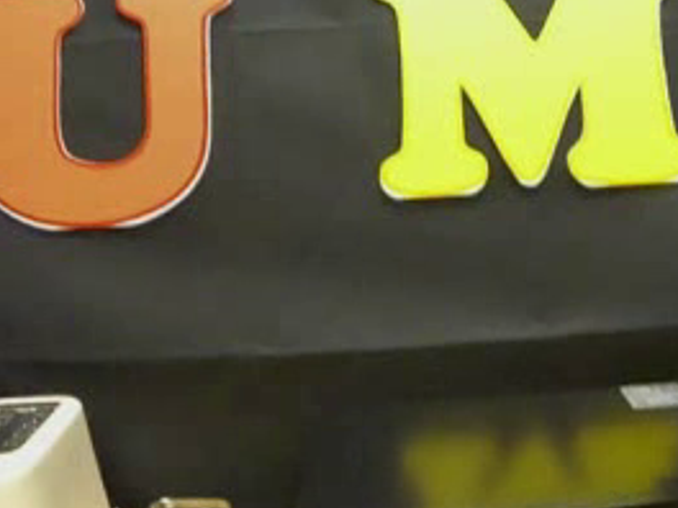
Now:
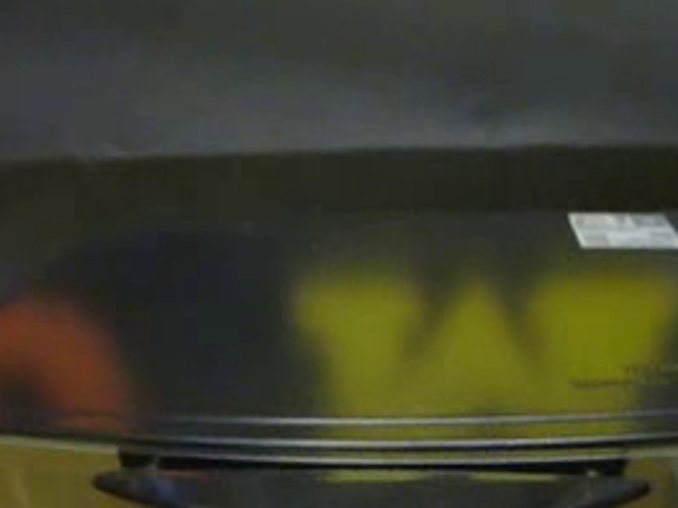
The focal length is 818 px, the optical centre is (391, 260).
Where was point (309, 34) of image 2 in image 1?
[409, 257]
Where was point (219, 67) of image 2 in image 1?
[349, 283]
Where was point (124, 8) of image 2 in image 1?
[273, 238]
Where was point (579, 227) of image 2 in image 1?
[628, 397]
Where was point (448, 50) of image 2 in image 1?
[511, 265]
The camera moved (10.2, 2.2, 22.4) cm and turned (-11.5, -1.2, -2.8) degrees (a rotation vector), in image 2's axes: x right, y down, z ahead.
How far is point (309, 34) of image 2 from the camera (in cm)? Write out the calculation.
In image 1: (409, 257)
Lens distortion: too large to triangulate
Depth ≈ 56.6 cm
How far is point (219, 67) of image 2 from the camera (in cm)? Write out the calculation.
In image 1: (349, 283)
Lens distortion: too large to triangulate
Depth ≈ 57.0 cm
